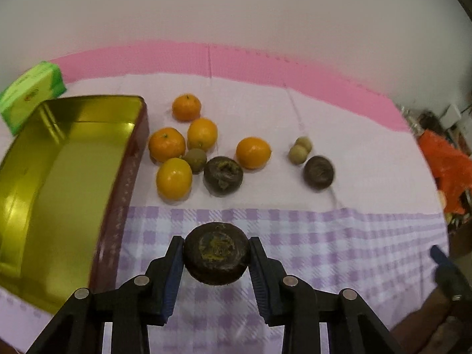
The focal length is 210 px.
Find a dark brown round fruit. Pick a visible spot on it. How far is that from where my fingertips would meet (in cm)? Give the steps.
Where the fingertips would meet: at (214, 241), depth ≈ 13.1 cm
Dark brown round fruit: at (214, 249), depth ≈ 10.4 cm
Ahead = object depth − fingertip depth = 10.4 − 13.1 = -2.7 cm
Right of the fingertips ≈ 0.0 cm
Down from the fingertips ≈ -0.3 cm
Distance = √(ahead² + right² + down²) = √((-2.7)² + 0.0² + (-0.3)²) = 2.7 cm
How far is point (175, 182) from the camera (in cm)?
18.8
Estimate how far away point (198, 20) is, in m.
0.348
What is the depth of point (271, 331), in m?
0.148
